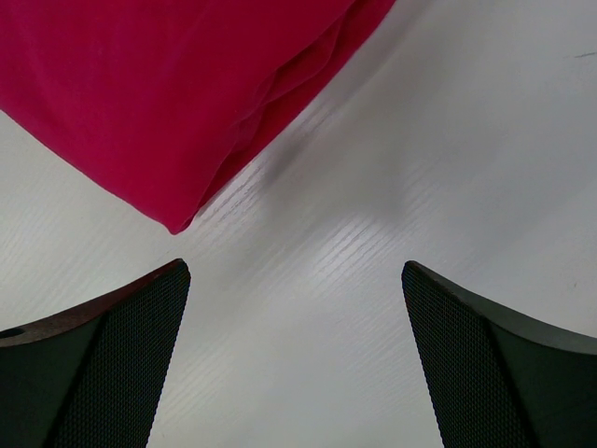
Q1. How far away does the spot at pixel (570, 77) sit from the point where this was shot?
Options: 1777 mm | 177 mm | 824 mm | 382 mm
A1. 177 mm

Q2. Could you work out the distance between the spot at pixel (581, 133) and the spot at pixel (366, 372)?
Options: 111 mm | 187 mm
A2. 187 mm

Q3. What is the distance between the camera and the spot at pixel (581, 133)?
Options: 353 mm | 96 mm | 184 mm
A3. 184 mm

Q4. camera to the spot at pixel (18, 263) distance pls
Options: 535 mm | 244 mm | 111 mm
A4. 244 mm

Q5. Distance from camera to the spot at pixel (186, 103): does it exceed 330 mm?
Options: No | Yes
A5. No

Q6. Could you check which is nearer to the camera, the spot at pixel (236, 175) or the spot at pixel (366, 372)?
Options: the spot at pixel (236, 175) | the spot at pixel (366, 372)
A6. the spot at pixel (236, 175)

Q7. How far is the spot at pixel (1, 240) from me, looking through this camera?
Options: 160 mm | 239 mm | 108 mm
A7. 239 mm

